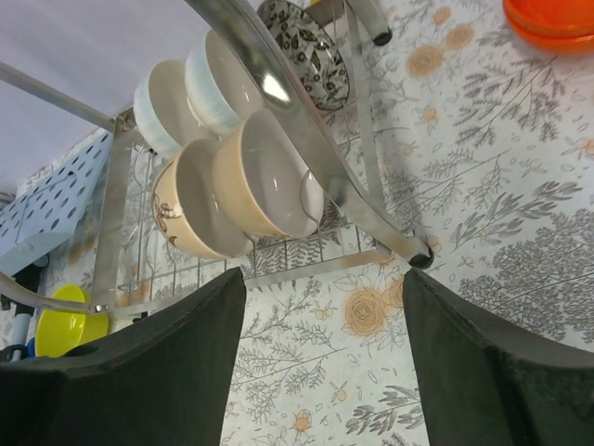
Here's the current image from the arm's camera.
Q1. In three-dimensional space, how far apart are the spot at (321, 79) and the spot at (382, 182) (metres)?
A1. Approx. 0.131 m.

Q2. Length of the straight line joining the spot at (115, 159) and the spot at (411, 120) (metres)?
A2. Approx. 0.422 m.

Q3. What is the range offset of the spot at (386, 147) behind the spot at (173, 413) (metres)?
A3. Approx. 0.324 m.

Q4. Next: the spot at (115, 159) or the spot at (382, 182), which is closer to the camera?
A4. The spot at (382, 182).

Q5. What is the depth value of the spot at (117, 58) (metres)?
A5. Approx. 0.647 m.

